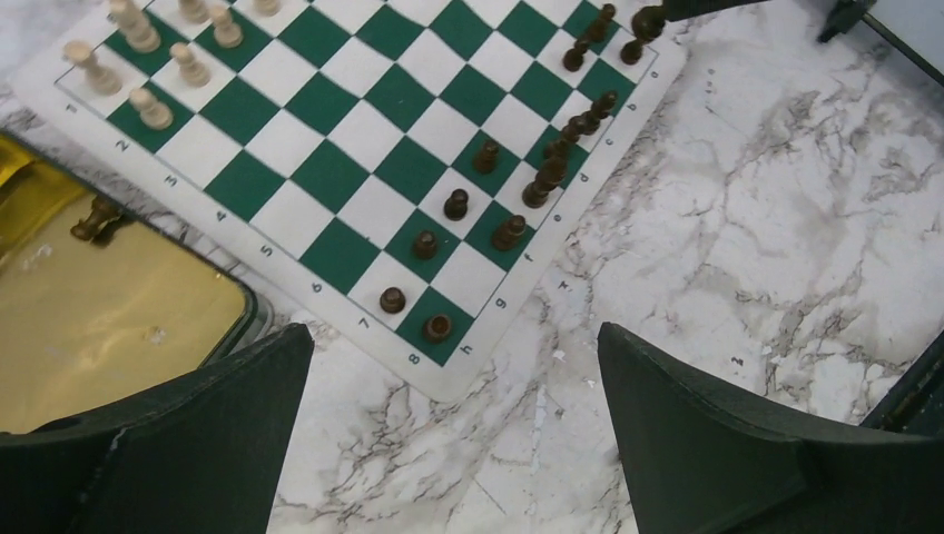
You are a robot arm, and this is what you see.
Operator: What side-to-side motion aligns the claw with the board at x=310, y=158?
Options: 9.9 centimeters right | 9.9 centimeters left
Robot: 9.9 centimeters left
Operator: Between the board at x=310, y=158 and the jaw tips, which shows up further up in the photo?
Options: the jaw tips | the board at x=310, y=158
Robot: the board at x=310, y=158
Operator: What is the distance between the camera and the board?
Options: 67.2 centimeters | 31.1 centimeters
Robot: 31.1 centimeters
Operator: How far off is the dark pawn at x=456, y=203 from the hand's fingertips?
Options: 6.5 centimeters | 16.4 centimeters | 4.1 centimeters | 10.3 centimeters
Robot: 16.4 centimeters
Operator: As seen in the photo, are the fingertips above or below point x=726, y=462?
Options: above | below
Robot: above
